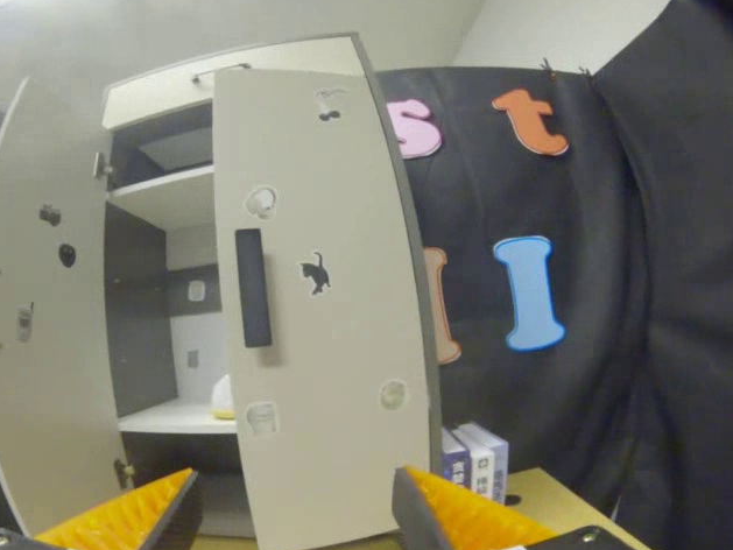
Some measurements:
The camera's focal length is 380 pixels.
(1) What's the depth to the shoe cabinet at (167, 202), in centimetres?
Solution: 64.4 centimeters
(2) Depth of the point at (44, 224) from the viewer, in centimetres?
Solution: 35.9 centimeters
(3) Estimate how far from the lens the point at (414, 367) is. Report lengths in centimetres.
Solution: 46.6 centimeters
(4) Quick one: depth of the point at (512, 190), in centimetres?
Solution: 94.3 centimeters
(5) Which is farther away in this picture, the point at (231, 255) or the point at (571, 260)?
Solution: The point at (571, 260)
